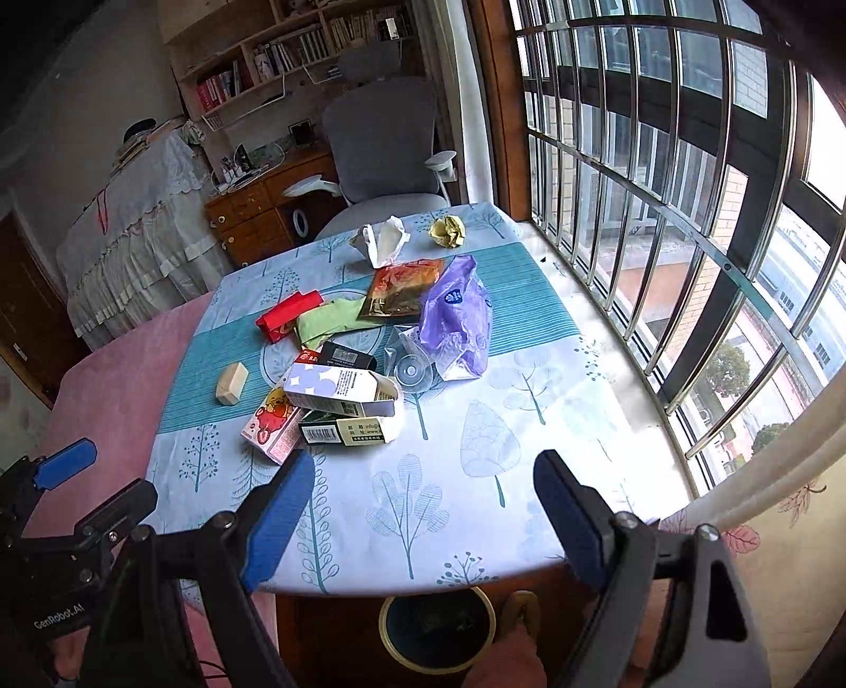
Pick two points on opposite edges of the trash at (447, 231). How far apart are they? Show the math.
Physical size ≈ 5.9 cm
Endpoints: (429, 231), (465, 231)
Size in pixels = 465 - 429 = 36 px
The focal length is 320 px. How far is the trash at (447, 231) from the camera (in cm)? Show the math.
Distance = focal length · physical size / size in pixels = 320 · 5.9 / 36 = 52.4 cm
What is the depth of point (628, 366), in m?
0.70
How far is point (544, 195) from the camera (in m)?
1.01
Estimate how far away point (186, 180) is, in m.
1.11
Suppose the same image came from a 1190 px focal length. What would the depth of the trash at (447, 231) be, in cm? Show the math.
Distance = focal length · physical size / size in pixels = 1190 · 5.9 / 36 = 195.0 cm
